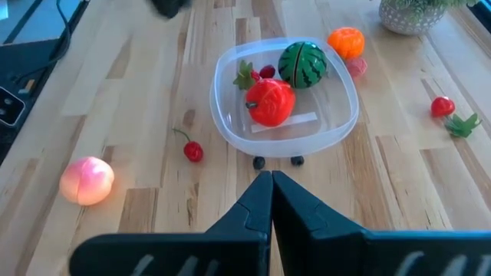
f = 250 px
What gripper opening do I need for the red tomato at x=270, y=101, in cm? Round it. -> Best guess: 6 cm.
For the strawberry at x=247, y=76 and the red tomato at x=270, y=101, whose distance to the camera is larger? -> Probably the strawberry.
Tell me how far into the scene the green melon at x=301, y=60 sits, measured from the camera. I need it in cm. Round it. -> Its depth is about 32 cm.
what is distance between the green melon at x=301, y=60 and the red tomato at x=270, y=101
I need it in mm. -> Best guess: 72 mm.
